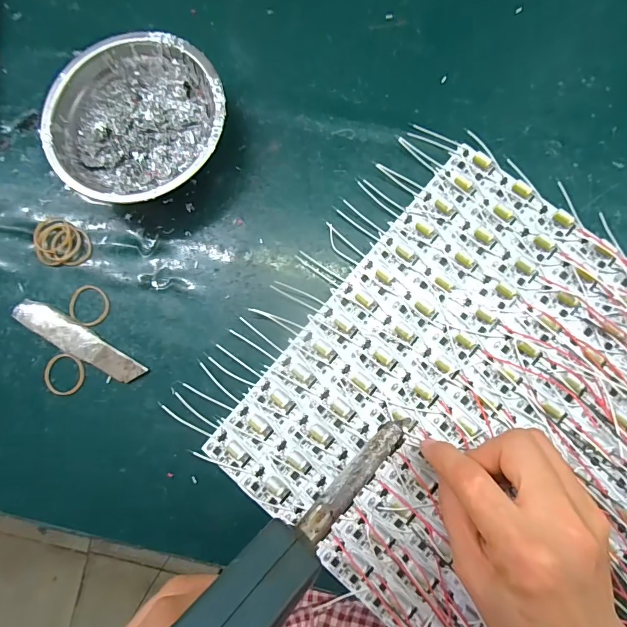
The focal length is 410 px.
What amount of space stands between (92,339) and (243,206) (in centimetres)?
14.7

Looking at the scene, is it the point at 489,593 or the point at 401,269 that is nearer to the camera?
the point at 489,593

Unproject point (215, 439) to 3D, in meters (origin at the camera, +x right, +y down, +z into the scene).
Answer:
(-0.067, 0.086, 0.279)

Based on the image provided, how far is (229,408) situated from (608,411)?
0.247 m

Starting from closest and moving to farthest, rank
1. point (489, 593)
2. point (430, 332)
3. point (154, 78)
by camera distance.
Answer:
point (489, 593) < point (430, 332) < point (154, 78)

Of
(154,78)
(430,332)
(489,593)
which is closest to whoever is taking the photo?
(489,593)

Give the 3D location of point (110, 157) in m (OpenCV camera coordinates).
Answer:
(-0.156, -0.120, 0.312)

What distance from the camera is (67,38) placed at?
0.340 m

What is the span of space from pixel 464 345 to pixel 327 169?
0.531 ft

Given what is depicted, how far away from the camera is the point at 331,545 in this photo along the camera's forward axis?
264mm

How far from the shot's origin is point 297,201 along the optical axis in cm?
30.4

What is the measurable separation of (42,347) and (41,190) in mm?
124

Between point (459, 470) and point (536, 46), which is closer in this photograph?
point (459, 470)

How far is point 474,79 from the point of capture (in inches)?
12.11

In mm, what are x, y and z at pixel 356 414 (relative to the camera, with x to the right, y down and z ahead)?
(30, 69, 276)

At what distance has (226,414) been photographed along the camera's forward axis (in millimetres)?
281

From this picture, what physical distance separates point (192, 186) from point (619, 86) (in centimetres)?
32.7

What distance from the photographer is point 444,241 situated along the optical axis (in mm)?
290

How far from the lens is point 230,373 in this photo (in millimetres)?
283

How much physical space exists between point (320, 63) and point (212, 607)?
34.9cm

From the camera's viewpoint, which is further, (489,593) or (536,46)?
(536,46)

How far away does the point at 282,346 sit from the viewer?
0.286 metres

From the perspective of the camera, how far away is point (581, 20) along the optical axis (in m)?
0.307
